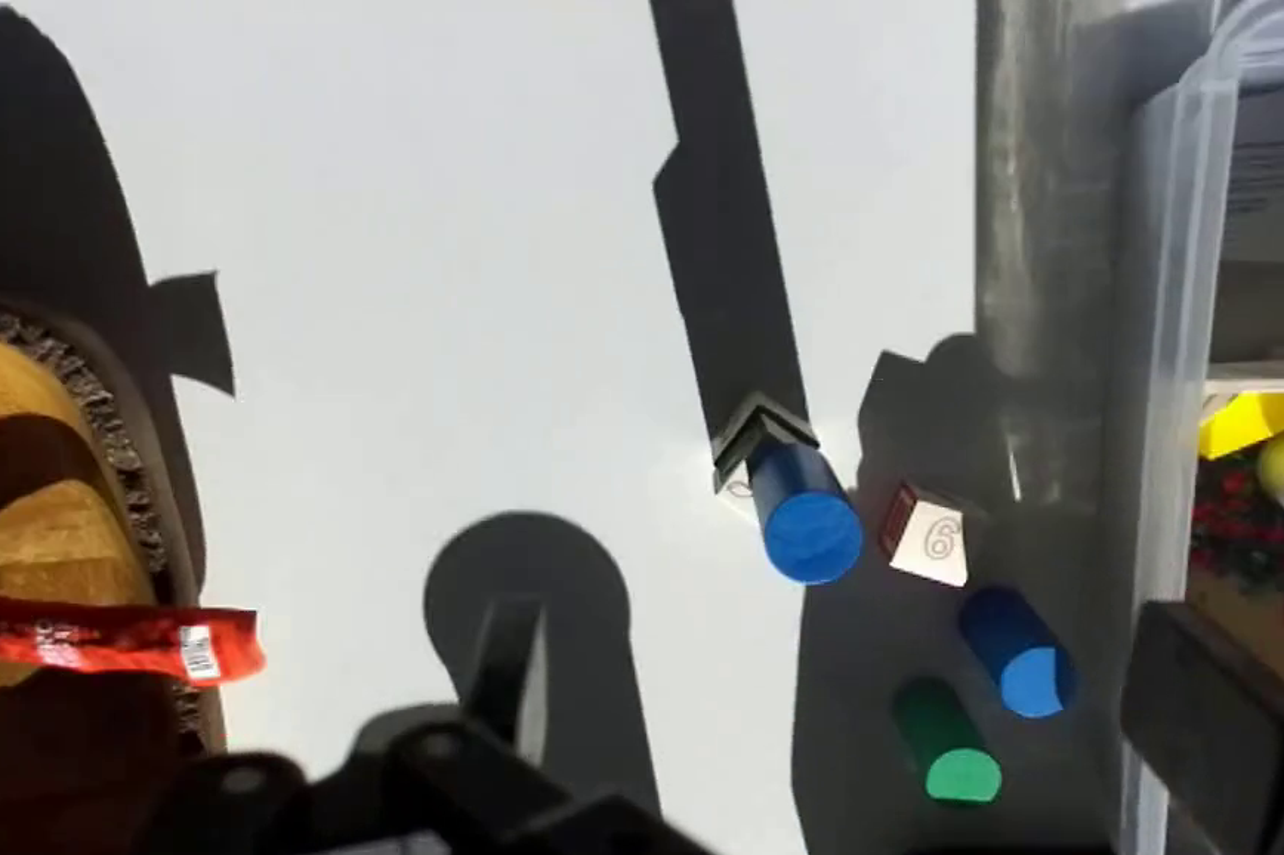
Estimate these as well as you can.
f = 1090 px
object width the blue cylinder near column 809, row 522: 1.1in
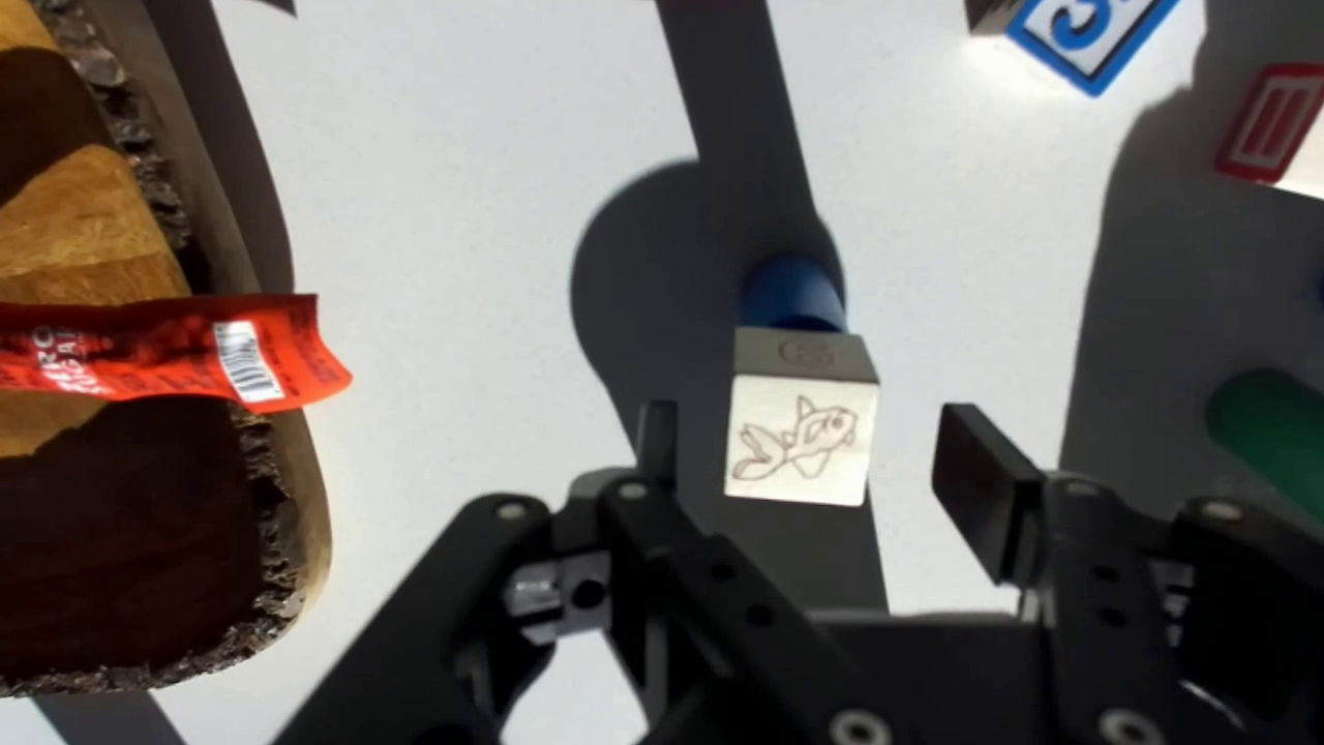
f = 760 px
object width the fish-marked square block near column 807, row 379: 1.2in
